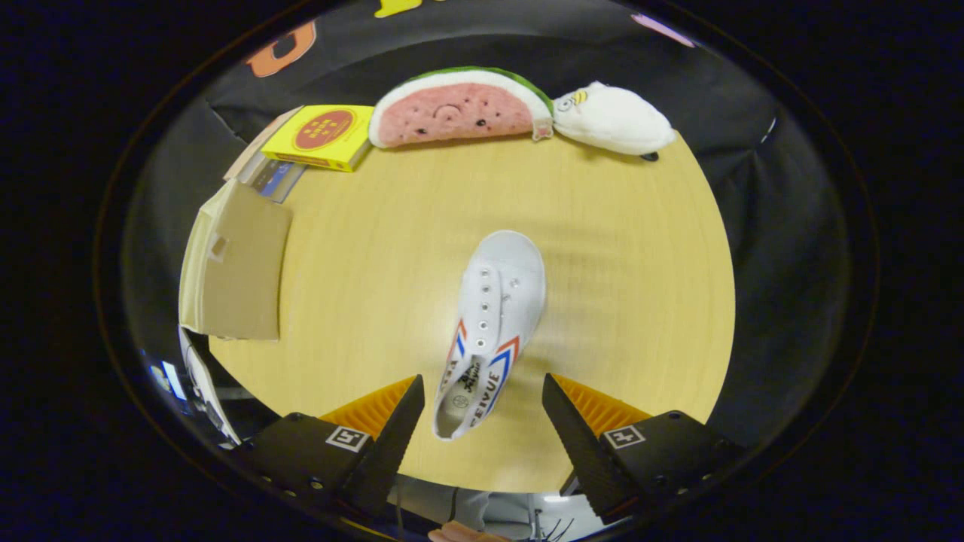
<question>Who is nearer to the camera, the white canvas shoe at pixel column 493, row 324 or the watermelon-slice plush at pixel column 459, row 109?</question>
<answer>the white canvas shoe</answer>
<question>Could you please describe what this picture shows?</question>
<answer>A wide-angle view shows a gripper's two jaws over a light wooden table holding a white shoe, with plush toys and boxes placed around the table's edge.</answer>
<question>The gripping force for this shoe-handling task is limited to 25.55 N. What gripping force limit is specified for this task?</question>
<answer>The specified gripping force limit is 25.55 N.</answer>
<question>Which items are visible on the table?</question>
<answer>Shoe, watermelon plush, white plush toy, yellow box-like item, cardboard box</answer>
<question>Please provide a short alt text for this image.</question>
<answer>Gripper jaws flank a white shoe on a wooden table bordered by soft toys and boxes.</answer>
